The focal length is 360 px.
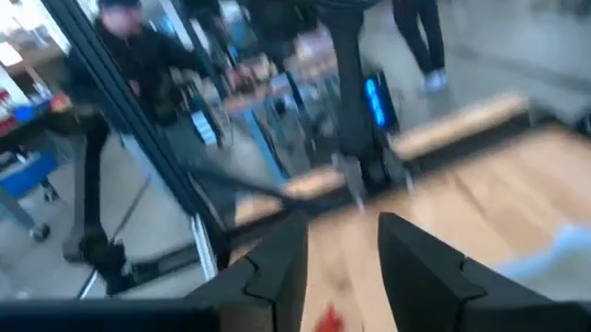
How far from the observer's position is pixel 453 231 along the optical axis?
0.570m

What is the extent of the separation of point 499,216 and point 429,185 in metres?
0.159

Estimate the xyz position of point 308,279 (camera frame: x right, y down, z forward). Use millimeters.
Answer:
(23, 196, 613)

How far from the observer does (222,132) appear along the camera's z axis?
2148 mm

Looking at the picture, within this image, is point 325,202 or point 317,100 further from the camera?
point 317,100

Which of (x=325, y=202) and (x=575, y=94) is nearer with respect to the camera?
(x=325, y=202)

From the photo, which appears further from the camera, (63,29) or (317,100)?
(317,100)

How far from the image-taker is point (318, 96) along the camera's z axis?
2782mm

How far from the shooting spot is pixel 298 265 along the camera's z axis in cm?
8.0

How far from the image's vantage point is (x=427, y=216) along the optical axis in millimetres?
624

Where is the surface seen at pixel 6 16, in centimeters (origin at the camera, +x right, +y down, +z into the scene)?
(-292.6, -150.9, 373.6)

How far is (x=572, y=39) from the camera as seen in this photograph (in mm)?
2851

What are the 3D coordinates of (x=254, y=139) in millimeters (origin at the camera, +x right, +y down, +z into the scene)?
(-229, -150, 2048)

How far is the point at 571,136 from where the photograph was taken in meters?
0.641

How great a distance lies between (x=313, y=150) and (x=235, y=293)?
2.403 meters

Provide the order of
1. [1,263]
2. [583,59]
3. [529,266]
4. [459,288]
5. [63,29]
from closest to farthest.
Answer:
[459,288] → [529,266] → [63,29] → [583,59] → [1,263]

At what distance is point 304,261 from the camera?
0.288ft

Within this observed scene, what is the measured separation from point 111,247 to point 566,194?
2.814 ft

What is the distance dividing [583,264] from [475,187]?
9.68 inches

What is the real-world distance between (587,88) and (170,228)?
3.184 m

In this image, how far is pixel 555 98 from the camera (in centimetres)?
226.9

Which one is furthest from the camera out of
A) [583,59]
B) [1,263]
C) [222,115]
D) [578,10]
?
[1,263]

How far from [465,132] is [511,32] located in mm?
3539
